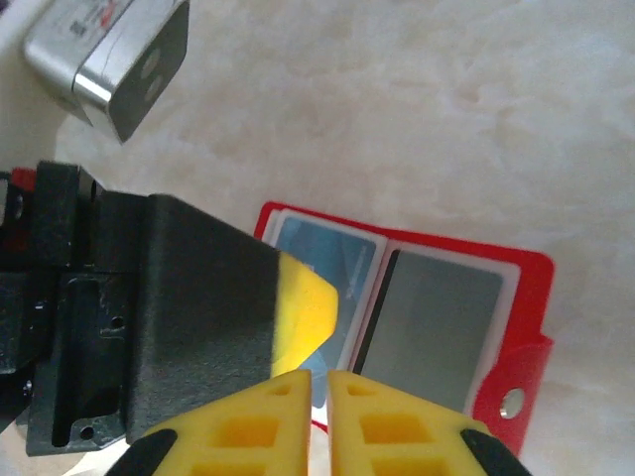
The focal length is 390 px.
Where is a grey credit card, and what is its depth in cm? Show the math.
Location: (435, 304)
Edges: (373, 309), (484, 344)
Apparent span = sqrt((484 - 373)^2 + (344 - 309)^2) = 116 px
True span ≈ 5.2 cm
Depth = focal length * true span / apparent span = 390 * 5.2 / 116 = 17.5 cm
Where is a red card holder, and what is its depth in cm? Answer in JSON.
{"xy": [517, 372], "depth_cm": 14.6}
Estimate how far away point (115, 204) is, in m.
0.094
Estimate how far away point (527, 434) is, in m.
0.161
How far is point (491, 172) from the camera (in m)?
0.189
